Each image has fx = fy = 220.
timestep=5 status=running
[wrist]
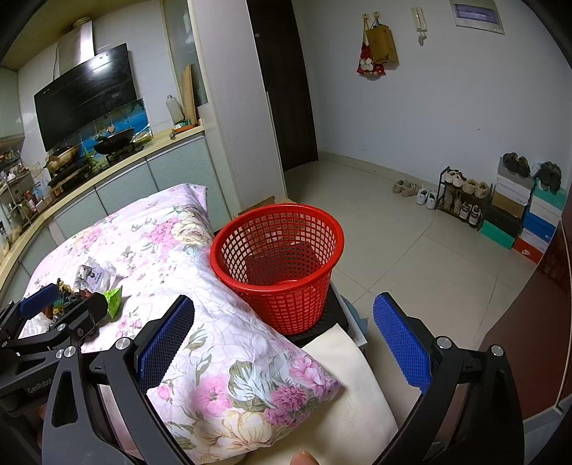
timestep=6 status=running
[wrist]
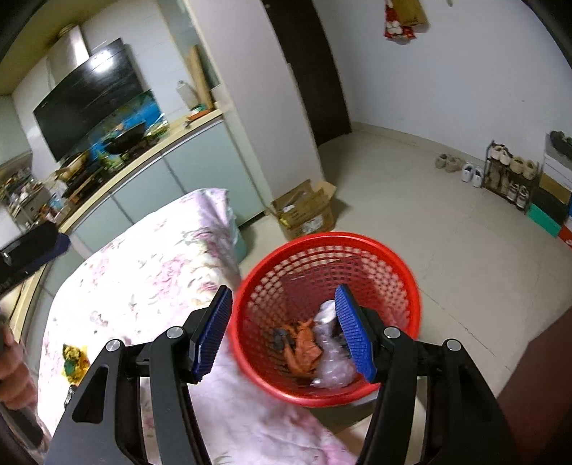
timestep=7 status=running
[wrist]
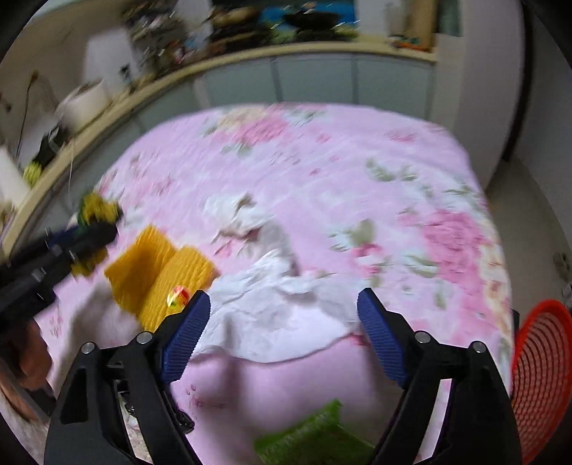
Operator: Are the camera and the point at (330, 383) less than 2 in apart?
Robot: No
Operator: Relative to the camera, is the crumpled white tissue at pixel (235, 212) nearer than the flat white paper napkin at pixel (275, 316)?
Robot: No
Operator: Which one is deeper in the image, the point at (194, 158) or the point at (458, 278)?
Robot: The point at (194, 158)
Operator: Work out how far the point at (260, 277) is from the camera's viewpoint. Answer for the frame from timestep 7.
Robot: 5.9 in
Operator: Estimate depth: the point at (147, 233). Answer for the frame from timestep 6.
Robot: 17.0 in
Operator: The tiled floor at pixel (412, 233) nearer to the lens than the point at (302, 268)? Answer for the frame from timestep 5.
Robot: No
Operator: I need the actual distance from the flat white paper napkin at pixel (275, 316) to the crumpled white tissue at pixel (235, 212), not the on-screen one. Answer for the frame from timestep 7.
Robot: 3.7 in
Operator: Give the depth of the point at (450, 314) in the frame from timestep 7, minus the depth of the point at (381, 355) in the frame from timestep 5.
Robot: -23.8 in
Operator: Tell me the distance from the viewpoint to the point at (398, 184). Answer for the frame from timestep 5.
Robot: 65.2 in
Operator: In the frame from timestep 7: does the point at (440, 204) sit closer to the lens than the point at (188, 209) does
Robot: Yes
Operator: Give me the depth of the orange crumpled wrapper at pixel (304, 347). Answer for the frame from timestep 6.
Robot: 10.3 in
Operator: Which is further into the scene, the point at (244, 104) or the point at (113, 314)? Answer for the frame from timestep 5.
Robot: The point at (244, 104)
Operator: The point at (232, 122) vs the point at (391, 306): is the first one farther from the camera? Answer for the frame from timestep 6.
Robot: Yes
